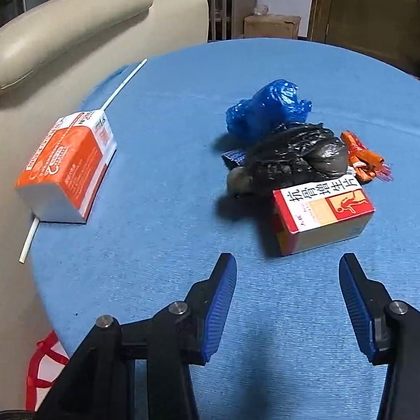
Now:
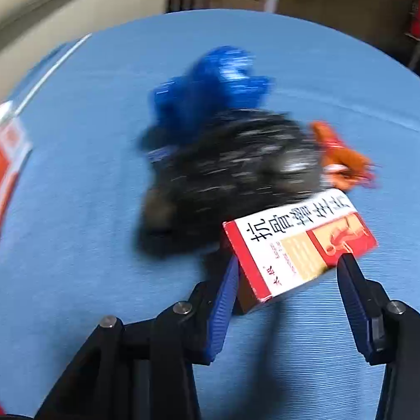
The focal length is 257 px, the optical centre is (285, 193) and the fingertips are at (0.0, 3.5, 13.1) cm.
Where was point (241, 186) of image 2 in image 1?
[294, 166]
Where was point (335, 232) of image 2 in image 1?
[344, 200]
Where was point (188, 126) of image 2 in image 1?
[256, 135]
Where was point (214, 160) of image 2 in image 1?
[277, 151]
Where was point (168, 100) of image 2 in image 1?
[240, 116]
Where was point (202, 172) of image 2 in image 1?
[270, 158]
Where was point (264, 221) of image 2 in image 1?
[298, 190]
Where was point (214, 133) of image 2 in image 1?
[276, 136]
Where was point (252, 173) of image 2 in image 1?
[300, 158]
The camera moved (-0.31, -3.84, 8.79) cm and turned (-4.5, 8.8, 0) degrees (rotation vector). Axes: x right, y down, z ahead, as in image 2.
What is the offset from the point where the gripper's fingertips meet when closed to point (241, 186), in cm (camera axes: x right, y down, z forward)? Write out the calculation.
Same point in image 1: (294, 166)
Lens distortion: small
Without the rotation = (294, 166) rotated by (4.5, -8.8, 0) degrees = (254, 145)
Disparity in y = 145 − 186 = -41 px
Pixels from centre = 145 − 193 = -48 px
Depth = (focal length × move down − pixels from centre × move ahead) / disparity = (257 × (-3.84) − (-48) × 8.79) / (-41) = (-986.88 − (-421.92)) / (-41) = -564.96 / (-41) = 13.8 cm
Right of the camera = (x − centre x) × depth / focal length = (241 − 285) × 13.8 / 257 = -2.4 cm
Down from the camera = (y − centre y) × depth / focal length = (186 − 193) × 13.8 / 257 = -0.4 cm
Offset = (right, down, depth) − fingertips = (-2.4, -0.4, 13.8) − (0.0, 3.5, 13.1) = (-2.4, -3.9, 0.7) cm
Between the fingers? no
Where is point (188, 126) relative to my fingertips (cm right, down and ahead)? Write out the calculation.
Same point in image 1: (256, 135)
Lens distortion: too large to triangulate
Depth ≈ 20.4 cm
Right of the camera ≈ -8.3 cm
Down from the camera ≈ -5.7 cm
Offset = (right, down, depth) − fingertips = (-8.3, -5.7, 20.4) − (0.0, 3.5, 13.1) = (-8.3, -9.2, 7.3) cm
Between the fingers? no
